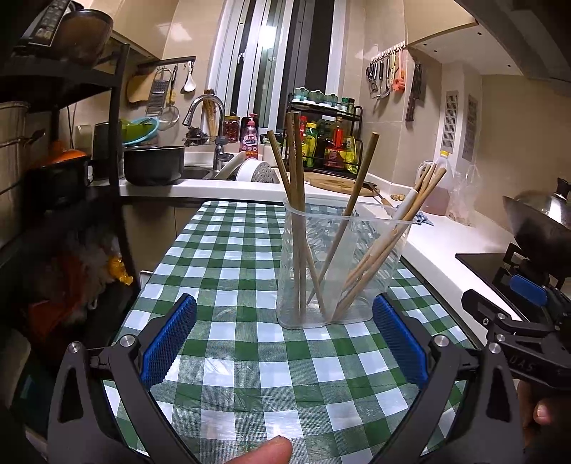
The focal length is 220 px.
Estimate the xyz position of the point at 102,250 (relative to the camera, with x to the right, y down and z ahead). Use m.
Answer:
(-0.684, 0.069, 0.606)

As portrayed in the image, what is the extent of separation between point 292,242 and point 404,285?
28.0cm

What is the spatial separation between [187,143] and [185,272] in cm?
84.5

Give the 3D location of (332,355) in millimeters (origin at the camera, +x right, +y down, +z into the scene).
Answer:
(54, 142, 221)

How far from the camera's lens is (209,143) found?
3.217 ft

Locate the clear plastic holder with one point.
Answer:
(342,271)

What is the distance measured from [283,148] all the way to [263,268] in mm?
892

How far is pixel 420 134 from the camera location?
739 mm

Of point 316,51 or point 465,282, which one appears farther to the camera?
point 316,51

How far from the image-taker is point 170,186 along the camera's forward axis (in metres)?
0.616

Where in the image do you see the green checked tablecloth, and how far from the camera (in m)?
[249, 357], 0.208 m

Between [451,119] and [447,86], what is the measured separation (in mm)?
171

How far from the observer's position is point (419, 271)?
372 millimetres

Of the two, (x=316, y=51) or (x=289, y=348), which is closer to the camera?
(x=289, y=348)

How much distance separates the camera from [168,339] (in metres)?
0.077

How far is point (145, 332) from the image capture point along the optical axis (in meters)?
0.072

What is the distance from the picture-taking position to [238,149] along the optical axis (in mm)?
1142

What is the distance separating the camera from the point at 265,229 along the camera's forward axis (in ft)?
1.721

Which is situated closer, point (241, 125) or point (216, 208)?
point (216, 208)
